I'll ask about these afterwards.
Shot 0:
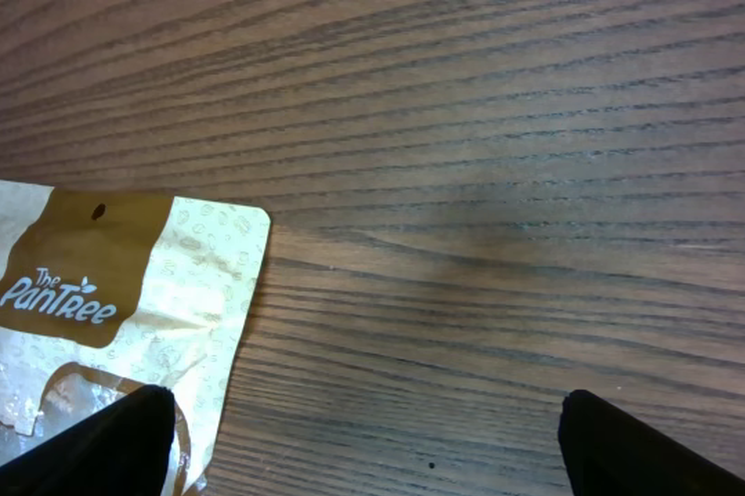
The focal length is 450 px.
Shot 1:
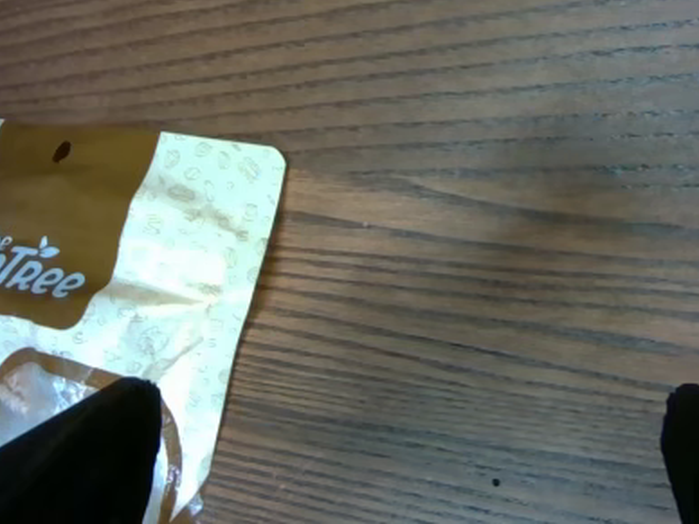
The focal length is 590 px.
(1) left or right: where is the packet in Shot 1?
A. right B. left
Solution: B. left
